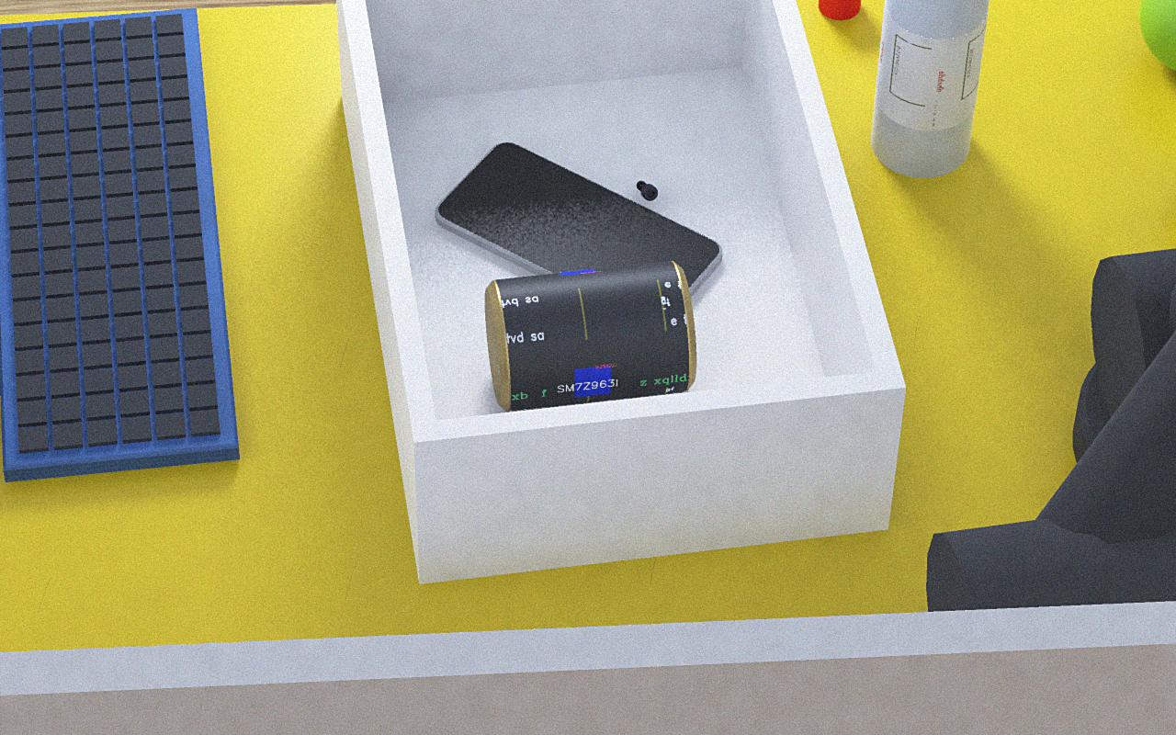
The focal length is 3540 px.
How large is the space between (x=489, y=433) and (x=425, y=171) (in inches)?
12.87

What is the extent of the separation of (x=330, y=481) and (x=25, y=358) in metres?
0.191

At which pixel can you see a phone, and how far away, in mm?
(565, 220), 2085 mm

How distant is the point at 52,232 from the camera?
2.065m

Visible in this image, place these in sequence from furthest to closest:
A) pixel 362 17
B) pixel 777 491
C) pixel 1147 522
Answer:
pixel 362 17 > pixel 777 491 > pixel 1147 522

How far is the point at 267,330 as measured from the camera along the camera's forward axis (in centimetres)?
204.0

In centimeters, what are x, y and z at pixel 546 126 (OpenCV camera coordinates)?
(-2.5, -14.6, 214.7)

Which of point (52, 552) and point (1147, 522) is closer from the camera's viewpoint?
point (1147, 522)

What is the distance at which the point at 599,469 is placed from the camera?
1871 millimetres

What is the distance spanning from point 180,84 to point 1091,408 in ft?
1.935

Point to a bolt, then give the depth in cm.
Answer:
(647, 190), 209.0 cm

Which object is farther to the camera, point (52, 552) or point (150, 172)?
point (150, 172)

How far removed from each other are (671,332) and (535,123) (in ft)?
0.805

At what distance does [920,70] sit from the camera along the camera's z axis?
206.1cm

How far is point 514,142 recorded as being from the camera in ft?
7.014

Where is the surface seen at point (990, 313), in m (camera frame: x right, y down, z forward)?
(0.234, -0.031, 2.056)

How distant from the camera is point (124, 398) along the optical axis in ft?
6.504

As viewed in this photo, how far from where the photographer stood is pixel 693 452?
1.872 meters

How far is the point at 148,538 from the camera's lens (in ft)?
6.361
